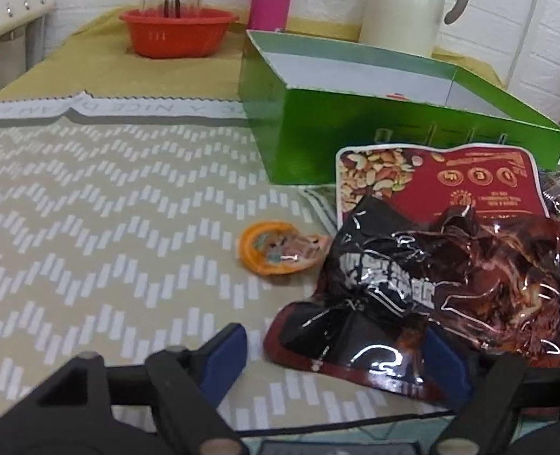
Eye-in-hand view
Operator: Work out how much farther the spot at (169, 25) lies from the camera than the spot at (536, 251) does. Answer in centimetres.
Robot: 32.4 cm.
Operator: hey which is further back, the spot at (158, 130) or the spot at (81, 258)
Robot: The spot at (158, 130).
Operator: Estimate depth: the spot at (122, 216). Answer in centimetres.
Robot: 22.5 cm.
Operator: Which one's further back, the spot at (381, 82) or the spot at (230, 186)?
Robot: The spot at (381, 82).
